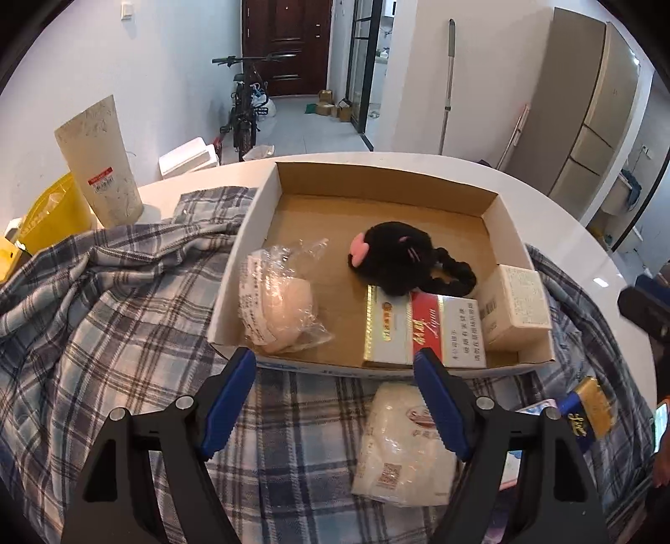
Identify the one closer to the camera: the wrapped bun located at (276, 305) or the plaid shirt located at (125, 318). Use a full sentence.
Of the wrapped bun located at (276, 305) and the plaid shirt located at (125, 318), the one in front from the camera's view is the wrapped bun.

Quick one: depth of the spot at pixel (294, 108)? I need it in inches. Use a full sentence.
In this image, the depth of the spot at pixel (294, 108) is roughly 104.5 inches.

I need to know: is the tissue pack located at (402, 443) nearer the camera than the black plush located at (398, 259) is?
Yes.

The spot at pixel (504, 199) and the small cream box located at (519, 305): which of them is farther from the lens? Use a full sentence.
Of the spot at pixel (504, 199) and the small cream box located at (519, 305), the one with the larger depth is the spot at pixel (504, 199).

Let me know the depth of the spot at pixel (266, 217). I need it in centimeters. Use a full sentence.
Seen from the camera, the spot at pixel (266, 217) lies at a depth of 21.8 centimeters.

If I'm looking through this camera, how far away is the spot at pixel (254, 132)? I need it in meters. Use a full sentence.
The spot at pixel (254, 132) appears at a camera distance of 1.480 meters.

